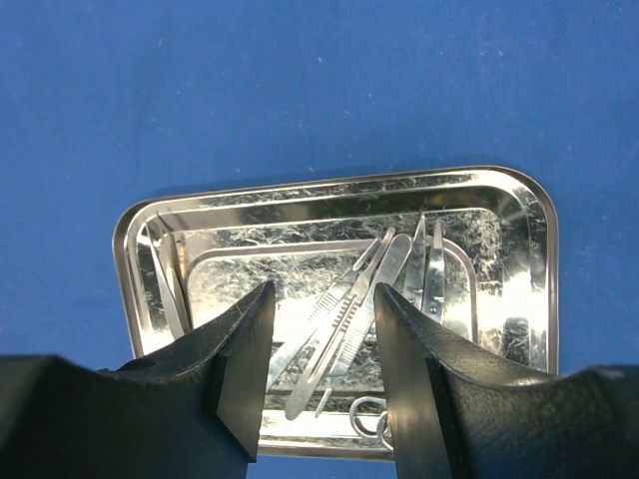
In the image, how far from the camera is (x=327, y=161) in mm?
208

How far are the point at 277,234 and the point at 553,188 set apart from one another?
144 millimetres

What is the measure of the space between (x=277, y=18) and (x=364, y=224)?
115mm

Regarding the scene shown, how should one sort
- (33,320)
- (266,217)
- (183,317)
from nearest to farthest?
(266,217), (183,317), (33,320)

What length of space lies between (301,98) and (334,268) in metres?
0.093

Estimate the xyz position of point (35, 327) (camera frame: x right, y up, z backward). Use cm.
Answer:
(-20.5, -5.8, -27.2)

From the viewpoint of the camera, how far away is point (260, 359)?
117 mm

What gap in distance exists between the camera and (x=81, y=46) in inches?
8.81

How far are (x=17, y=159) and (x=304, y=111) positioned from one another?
0.192 m

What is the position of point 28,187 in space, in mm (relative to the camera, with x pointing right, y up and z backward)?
(-193, 38, -251)

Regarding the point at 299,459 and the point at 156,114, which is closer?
the point at 156,114

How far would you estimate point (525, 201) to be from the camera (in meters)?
0.189

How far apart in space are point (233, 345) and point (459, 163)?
15.2 centimetres

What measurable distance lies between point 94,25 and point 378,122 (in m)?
0.171

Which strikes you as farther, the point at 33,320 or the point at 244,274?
the point at 33,320

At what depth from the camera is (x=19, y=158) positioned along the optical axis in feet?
0.812

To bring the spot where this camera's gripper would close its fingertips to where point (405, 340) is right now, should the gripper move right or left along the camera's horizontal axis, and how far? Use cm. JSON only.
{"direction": "right", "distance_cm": 2.0}

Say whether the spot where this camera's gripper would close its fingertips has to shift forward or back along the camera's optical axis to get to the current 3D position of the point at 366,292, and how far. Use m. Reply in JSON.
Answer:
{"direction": "forward", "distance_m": 0.069}

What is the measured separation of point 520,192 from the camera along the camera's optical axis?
0.189 meters

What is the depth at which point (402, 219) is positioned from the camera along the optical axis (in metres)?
0.207

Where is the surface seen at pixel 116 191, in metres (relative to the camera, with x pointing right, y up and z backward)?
(-0.129, 0.033, -0.238)

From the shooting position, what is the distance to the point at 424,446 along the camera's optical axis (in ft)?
0.247

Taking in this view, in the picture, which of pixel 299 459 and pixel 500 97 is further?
pixel 299 459

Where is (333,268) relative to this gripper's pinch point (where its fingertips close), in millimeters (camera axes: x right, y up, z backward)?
(5, 5, -70)

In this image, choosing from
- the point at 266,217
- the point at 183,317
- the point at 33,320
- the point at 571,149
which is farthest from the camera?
the point at 33,320

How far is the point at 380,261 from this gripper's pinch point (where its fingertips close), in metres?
0.071

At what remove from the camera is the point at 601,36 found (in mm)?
173
